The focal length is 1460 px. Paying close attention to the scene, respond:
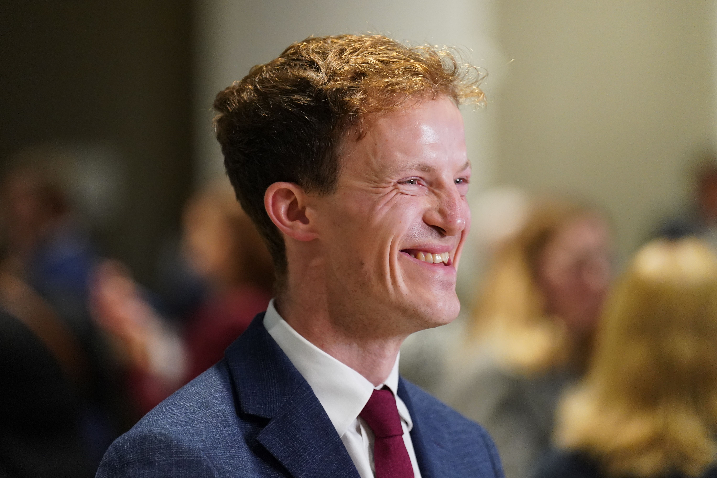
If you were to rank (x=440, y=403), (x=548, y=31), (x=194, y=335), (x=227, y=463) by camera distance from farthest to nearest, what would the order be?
(x=548, y=31), (x=194, y=335), (x=440, y=403), (x=227, y=463)

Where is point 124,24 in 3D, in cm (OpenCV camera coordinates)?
(-230, -210, 1432)

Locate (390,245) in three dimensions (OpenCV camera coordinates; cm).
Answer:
(6, 1, 274)

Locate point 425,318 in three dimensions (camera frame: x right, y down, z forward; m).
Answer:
(0.13, 0.15, 2.75)

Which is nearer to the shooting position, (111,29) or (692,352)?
(692,352)

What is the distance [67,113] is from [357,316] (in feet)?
39.2

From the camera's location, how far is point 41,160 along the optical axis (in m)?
9.58

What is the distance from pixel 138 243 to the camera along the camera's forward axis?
1472cm

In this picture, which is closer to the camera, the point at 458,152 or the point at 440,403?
the point at 458,152

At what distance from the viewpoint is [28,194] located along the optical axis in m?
8.48

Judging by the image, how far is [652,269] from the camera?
199 inches

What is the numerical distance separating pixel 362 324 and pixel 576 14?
11728 mm

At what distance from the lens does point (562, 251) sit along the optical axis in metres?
6.93

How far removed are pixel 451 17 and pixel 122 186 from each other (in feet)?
13.3

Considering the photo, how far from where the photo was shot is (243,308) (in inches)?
244

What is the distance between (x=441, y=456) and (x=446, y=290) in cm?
44

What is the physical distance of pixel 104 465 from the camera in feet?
8.02

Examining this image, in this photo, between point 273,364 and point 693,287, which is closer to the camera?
point 273,364

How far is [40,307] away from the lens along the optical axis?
6.23 meters

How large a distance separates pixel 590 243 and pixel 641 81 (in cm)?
742

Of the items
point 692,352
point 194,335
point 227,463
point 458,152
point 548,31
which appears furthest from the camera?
point 548,31

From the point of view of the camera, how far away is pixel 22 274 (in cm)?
722

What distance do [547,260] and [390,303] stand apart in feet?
14.1
